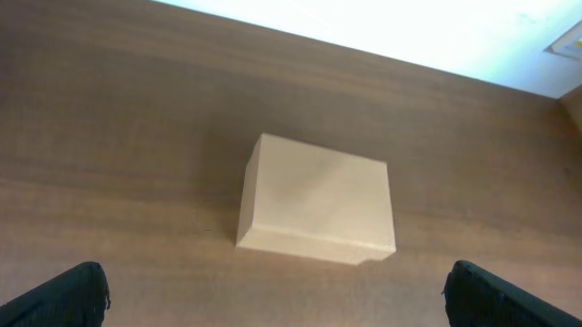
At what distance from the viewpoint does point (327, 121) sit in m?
0.67

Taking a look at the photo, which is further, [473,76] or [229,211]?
[473,76]

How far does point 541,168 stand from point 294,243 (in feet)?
2.31

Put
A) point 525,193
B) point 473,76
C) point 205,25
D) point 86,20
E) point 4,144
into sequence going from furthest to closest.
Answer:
1. point 473,76
2. point 525,193
3. point 205,25
4. point 86,20
5. point 4,144

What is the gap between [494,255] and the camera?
651 mm

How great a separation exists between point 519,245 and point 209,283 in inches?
23.56

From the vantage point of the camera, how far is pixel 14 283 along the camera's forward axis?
0.39 m

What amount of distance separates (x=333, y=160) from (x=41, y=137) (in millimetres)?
412

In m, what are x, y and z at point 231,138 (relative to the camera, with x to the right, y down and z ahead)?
(-0.100, -0.042, 0.580)

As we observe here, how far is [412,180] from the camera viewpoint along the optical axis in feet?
2.21

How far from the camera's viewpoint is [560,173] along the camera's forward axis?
2.778ft

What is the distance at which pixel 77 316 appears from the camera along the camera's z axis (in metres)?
0.08

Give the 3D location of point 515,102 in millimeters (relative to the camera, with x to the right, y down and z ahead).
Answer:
(598, -165, 933)

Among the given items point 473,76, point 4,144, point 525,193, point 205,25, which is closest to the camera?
point 4,144

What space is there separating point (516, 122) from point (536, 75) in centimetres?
15.6

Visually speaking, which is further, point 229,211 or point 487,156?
point 487,156

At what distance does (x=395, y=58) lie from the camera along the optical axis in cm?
84.6

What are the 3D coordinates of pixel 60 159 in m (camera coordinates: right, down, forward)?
(-0.319, -0.005, 0.467)

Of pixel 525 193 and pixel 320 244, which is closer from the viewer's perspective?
pixel 320 244

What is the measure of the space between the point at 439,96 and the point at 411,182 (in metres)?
0.28

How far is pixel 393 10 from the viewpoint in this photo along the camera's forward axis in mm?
725

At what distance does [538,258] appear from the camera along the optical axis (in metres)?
0.69

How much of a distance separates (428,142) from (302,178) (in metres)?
0.40
